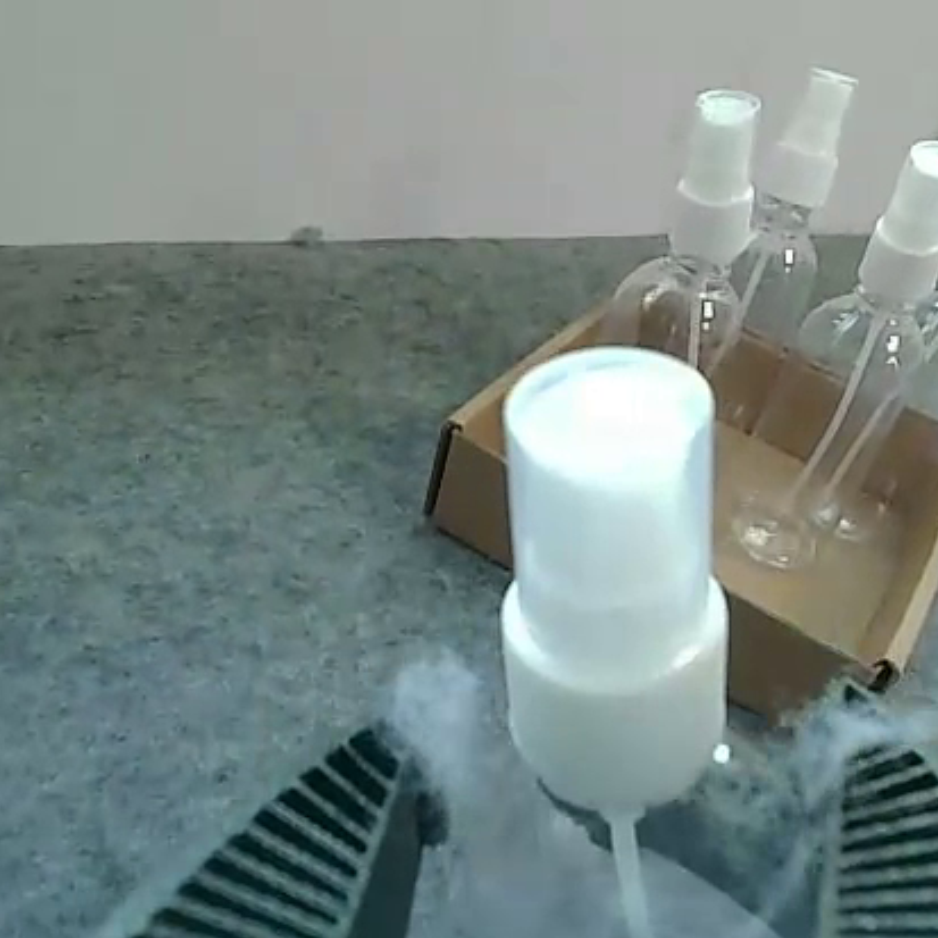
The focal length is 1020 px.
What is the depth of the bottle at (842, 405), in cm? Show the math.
Real size ≈ 14.8 cm
Opposite edges: (787, 566), (932, 142)
Apparent size = √((932 - 787)² + (566 - 142)²) = 448 px
Distance = focal length · real size / apparent size = 1020 · 14.8 / 448 = 33.7 cm
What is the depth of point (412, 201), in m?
0.48
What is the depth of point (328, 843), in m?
0.10
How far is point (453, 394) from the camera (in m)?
0.41
